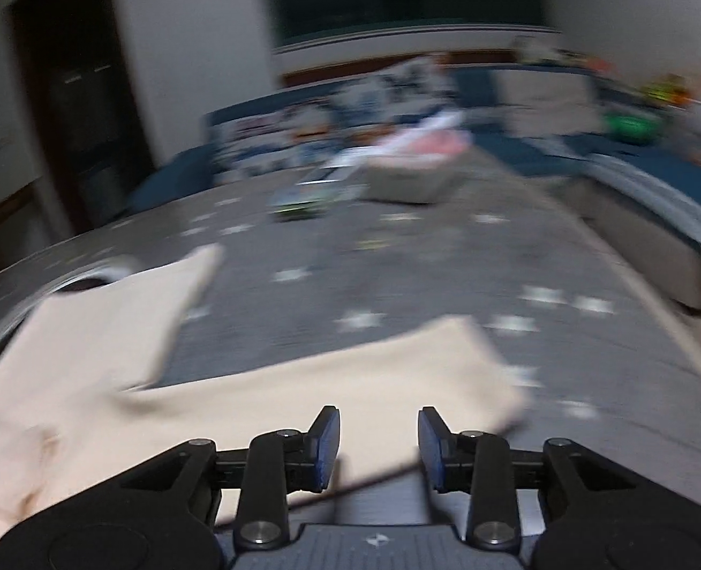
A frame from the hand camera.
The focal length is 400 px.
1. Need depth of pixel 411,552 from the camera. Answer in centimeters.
Estimated at 4.8 centimeters.
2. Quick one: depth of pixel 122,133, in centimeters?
Roughly 325.4 centimeters.
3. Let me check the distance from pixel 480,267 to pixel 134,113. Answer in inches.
93.0 inches
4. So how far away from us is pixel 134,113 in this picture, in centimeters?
Pixel 134,113 sits about 192.7 centimeters away.
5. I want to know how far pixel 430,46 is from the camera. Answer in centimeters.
226.7 centimeters, roughly.
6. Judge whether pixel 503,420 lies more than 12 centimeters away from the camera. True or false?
true
